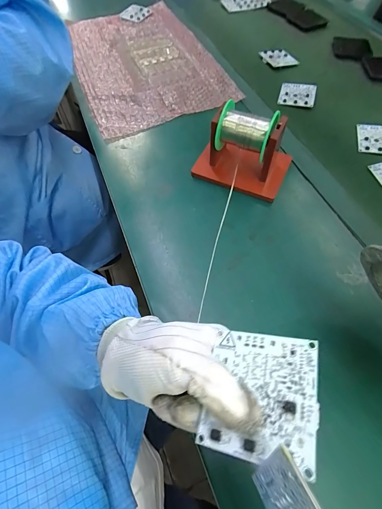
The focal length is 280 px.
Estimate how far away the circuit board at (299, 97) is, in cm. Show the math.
Endpoints: (279, 93), (315, 97)
True span ≈ 7.3 cm
Span in pixels = sqrt((315 - 279)^2 + (97 - 93)^2) = 36 px
Distance from the camera = focal length * true span / span in pixels = 280 * 7.3 / 36 = 56.8 cm
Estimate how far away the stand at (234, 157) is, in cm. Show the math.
Endpoints: (210, 134), (291, 161)
True span ≈ 12.6 cm
Span in pixels = sqrt((291 - 210)^2 + (161 - 134)^2) = 85 px
Distance from the camera = focal length * true span / span in pixels = 280 * 12.6 / 85 = 41.5 cm
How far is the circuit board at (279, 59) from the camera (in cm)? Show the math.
Endpoints: (258, 52), (298, 63)
True span ≈ 9.4 cm
Span in pixels = sqrt((298 - 258)^2 + (63 - 52)^2) = 41 px
Distance from the camera = focal length * true span / span in pixels = 280 * 9.4 / 41 = 64.2 cm
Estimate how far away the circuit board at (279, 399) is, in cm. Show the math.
Endpoints: (224, 329), (314, 482)
True span ≈ 10.8 cm
Span in pixels = sqrt((314 - 224)^2 + (482 - 329)^2) = 178 px
Distance from the camera = focal length * true span / span in pixels = 280 * 10.8 / 178 = 17.0 cm
